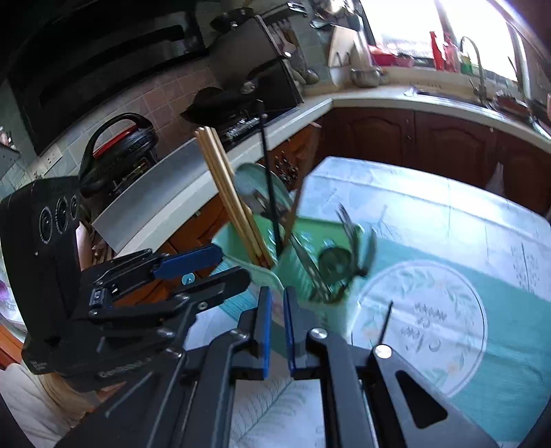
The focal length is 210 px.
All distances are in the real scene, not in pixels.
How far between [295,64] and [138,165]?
2.732 feet

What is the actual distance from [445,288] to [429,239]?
3.40 inches

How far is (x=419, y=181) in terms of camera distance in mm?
348

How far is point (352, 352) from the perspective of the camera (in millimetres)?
69

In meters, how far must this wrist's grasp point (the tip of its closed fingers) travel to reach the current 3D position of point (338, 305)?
0.048

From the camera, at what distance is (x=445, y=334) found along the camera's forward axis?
0.163 metres

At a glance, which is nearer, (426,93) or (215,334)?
(215,334)

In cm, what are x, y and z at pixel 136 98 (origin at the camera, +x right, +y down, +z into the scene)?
(-56.4, -56.1, 56.8)

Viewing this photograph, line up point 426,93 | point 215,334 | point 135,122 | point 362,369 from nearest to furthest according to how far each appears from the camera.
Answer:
point 362,369
point 215,334
point 135,122
point 426,93

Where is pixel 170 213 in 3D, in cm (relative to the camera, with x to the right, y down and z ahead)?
(-20.2, -4.5, 36.6)

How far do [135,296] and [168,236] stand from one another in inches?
5.94

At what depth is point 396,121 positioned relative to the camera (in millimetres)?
584

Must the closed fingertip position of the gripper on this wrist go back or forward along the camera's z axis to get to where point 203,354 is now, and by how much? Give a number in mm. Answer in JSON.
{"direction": "back", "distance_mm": 61}

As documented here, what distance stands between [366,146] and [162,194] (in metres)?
0.742

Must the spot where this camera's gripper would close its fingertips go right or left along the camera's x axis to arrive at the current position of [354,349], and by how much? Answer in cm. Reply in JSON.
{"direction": "right", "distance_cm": 3.0}

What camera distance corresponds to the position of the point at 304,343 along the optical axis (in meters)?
0.075

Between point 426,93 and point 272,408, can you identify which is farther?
point 426,93

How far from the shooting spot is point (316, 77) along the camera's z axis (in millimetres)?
762

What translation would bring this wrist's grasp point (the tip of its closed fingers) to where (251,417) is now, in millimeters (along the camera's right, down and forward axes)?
(-29, 164, 41)

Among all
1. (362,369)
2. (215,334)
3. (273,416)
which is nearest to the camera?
(362,369)

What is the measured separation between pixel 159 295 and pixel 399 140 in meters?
0.892

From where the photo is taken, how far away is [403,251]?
0.262 m

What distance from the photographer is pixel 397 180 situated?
36.9 centimetres

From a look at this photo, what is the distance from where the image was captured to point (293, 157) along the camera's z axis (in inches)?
24.29

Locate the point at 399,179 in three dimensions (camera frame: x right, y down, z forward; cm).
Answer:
(25.3, -11.9, 36.9)

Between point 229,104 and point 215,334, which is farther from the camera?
point 229,104

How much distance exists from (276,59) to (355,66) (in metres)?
0.646
